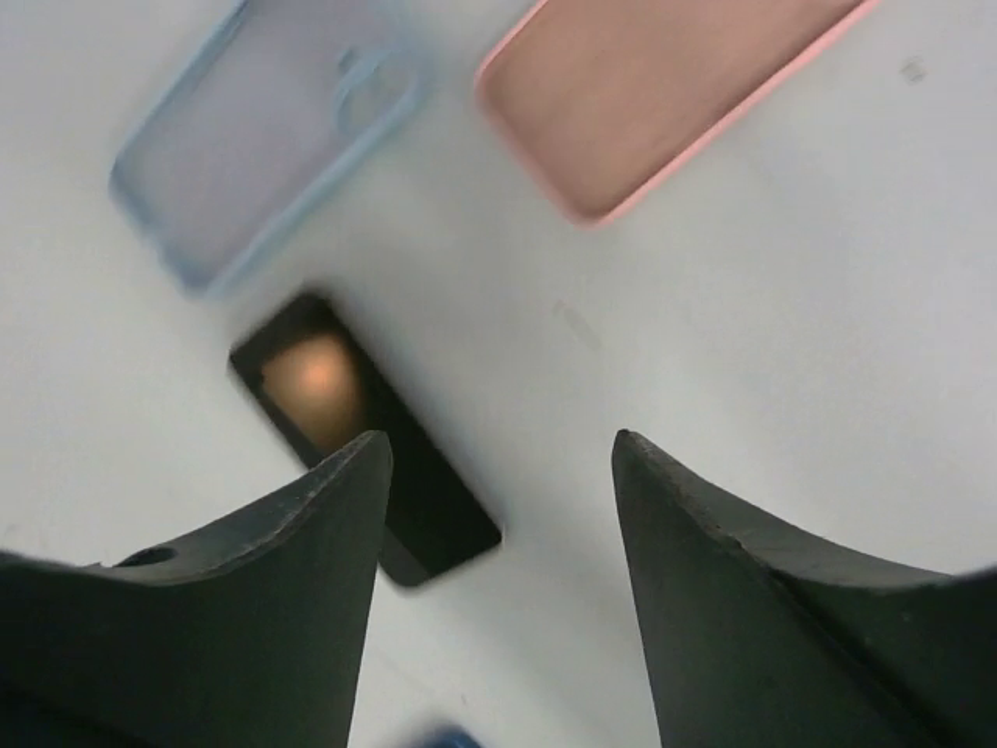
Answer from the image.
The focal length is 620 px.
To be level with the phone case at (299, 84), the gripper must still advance 185 mm.
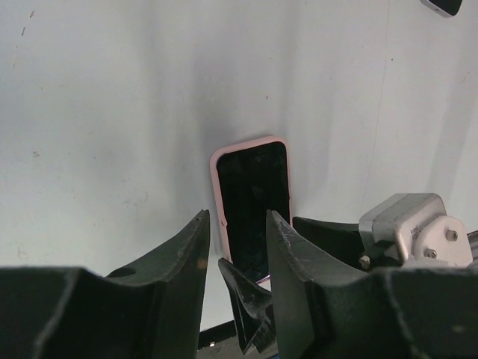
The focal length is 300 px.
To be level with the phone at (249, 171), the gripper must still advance 88 mm.
